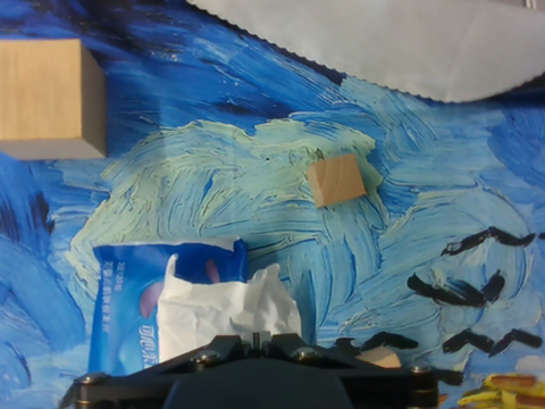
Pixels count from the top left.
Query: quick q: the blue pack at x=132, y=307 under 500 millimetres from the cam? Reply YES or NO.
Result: YES
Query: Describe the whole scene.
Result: Several items lie on a surface printed with a painting of thick blue brushstrokes and black bird-like marks. A blue pack with white tissue sticking out is near the bottom, with wooden blocks at the upper left and right of centre, and a silvery-grey item with a jagged edge runs along the top. The black gripper is at the bottom edge.
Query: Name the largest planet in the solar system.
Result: Jupiter
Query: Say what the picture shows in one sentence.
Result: A black gripper is seen above a painted-looking blue surface with wooden blocks, a blue tissue pack and a silvery item with a jagged edge on it.
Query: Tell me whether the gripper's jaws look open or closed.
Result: They look closed.
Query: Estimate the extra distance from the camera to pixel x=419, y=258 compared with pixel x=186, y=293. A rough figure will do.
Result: 78 millimetres, approximately.
